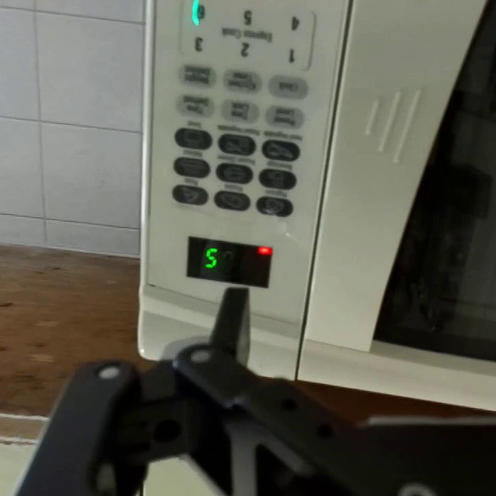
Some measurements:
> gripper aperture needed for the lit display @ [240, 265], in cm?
Just about 1.7 cm.
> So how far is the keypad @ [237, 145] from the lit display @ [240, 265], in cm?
Close to 4.9 cm.
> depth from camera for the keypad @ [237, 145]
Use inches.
7.7 in from the camera.
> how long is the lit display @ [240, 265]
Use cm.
Roughly 3.4 cm at its longest.
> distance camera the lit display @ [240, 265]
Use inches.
Estimated at 8.2 in.
